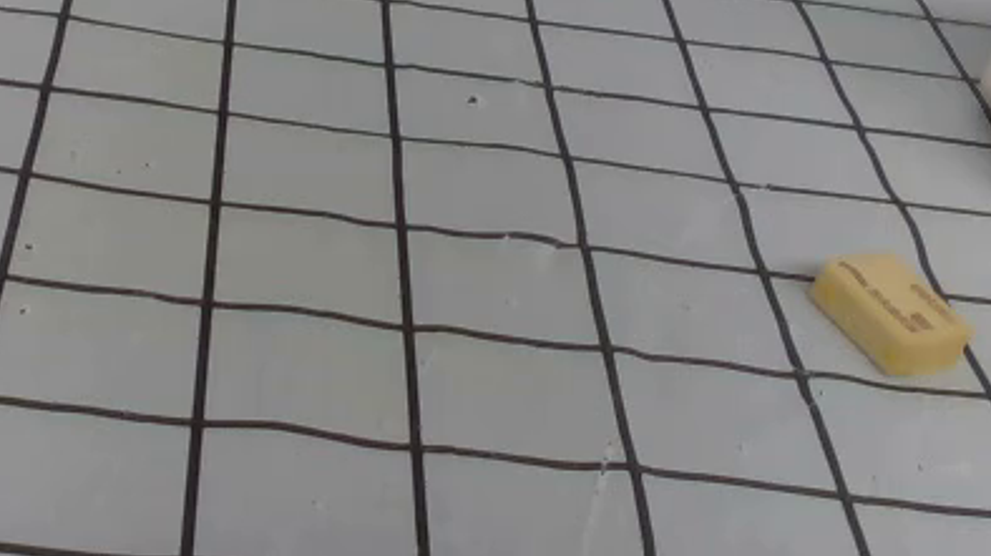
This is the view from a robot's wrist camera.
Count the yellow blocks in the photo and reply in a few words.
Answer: One yellow block.
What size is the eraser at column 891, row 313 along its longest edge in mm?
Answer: About 42mm
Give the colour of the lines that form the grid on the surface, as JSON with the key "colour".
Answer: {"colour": "dark brown"}
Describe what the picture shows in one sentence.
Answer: A small yellow block with dark printing on top sits on the right side of a pale grey surface marked with a grid of dark lines.
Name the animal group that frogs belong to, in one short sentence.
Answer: Frogs are amphibians.
